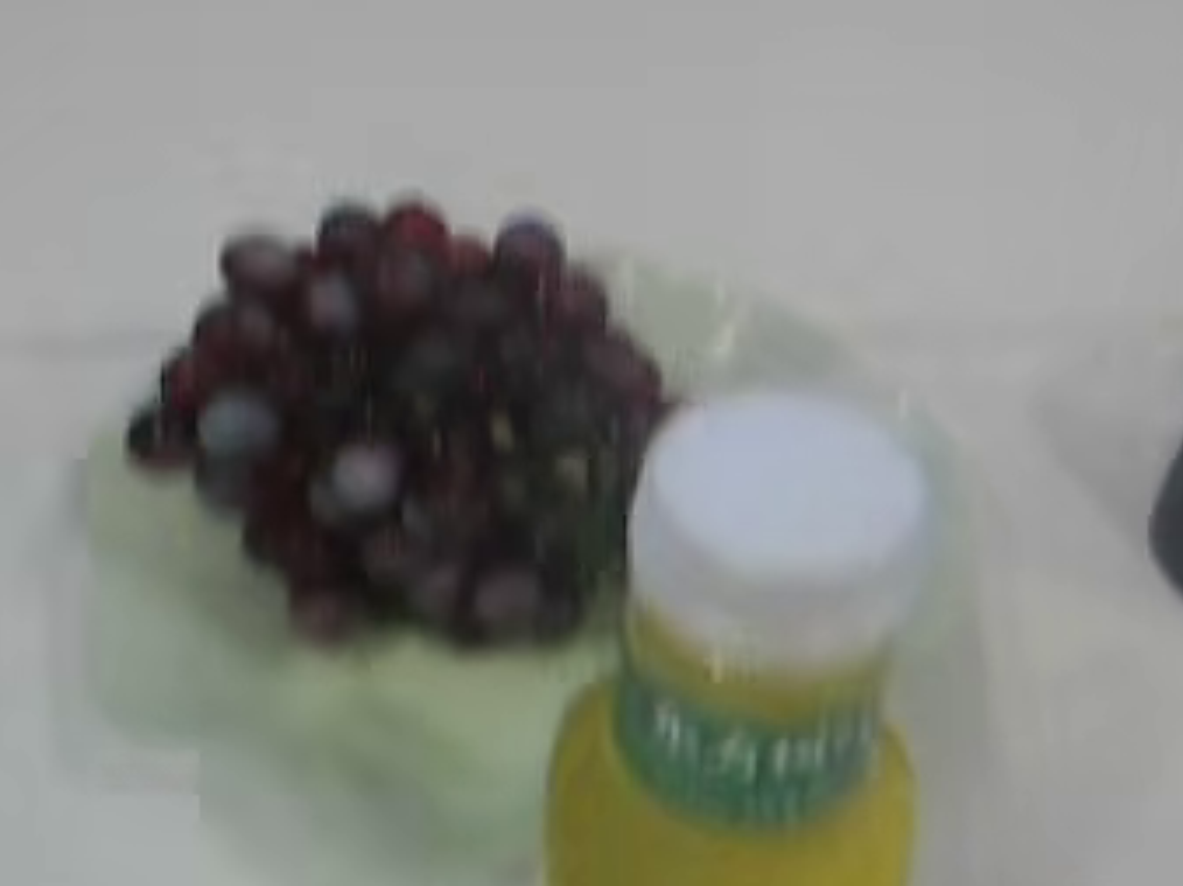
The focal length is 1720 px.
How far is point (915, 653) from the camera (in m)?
0.476
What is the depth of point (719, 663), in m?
0.224
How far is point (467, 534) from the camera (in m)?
0.414
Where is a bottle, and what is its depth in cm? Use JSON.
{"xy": [733, 782], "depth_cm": 24.1}
